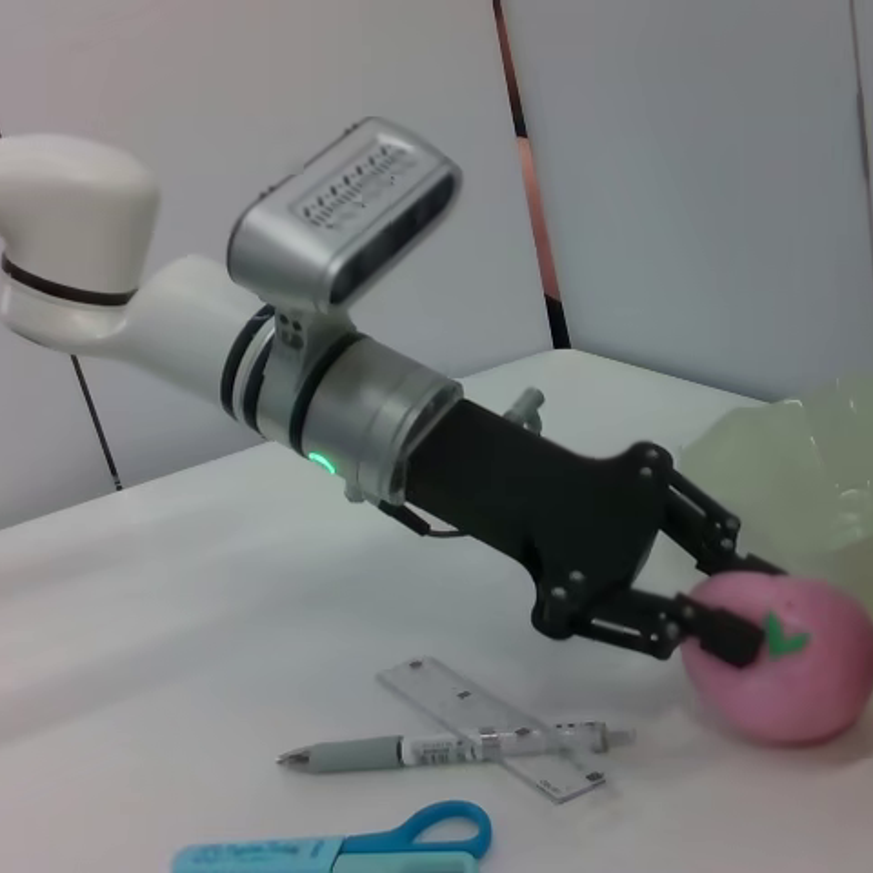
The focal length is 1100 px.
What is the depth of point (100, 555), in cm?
75.1
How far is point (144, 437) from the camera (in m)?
0.916
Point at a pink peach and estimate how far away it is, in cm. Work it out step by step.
Location: (801, 668)
Opposite edges: (757, 741), (799, 578)
Span in pixels = sqrt((799 - 757)^2 + (741 - 578)^2) = 168 px
Physical span ≈ 6.4 cm
Depth = focal length * physical span / span in pixels = 1100 * 6.4 / 168 = 41.9 cm
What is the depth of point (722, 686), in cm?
40.9
